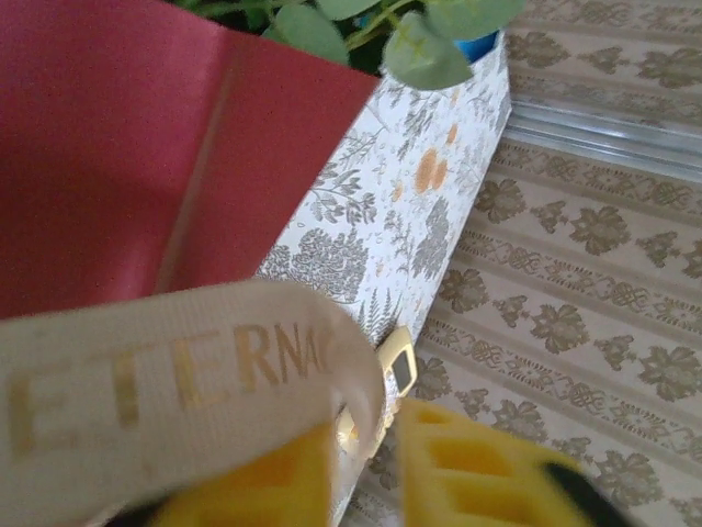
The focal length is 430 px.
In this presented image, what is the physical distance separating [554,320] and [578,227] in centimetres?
12.9

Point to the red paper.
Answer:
[100,144]

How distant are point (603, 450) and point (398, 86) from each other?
1.696 feet

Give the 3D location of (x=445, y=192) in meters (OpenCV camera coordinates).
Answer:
(0.095, -0.075, 0.447)

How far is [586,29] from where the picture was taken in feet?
1.333

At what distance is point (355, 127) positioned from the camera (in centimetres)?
24.8

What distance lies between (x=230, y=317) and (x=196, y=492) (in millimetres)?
27

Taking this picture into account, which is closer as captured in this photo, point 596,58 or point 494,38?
point 494,38

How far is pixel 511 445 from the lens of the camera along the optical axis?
0.233ft

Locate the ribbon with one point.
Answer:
[188, 379]

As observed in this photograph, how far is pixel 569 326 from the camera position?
564 mm

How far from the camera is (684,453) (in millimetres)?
498

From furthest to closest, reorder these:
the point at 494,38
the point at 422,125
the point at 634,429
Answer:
the point at 634,429 → the point at 422,125 → the point at 494,38

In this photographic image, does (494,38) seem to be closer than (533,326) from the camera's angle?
Yes

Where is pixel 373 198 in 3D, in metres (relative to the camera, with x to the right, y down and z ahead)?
(0.013, -0.047, 0.302)

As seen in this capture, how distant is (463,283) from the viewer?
0.628 m

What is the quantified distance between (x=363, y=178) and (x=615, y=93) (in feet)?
1.284

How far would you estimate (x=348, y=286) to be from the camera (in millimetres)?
318

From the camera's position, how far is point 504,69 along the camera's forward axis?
468 millimetres
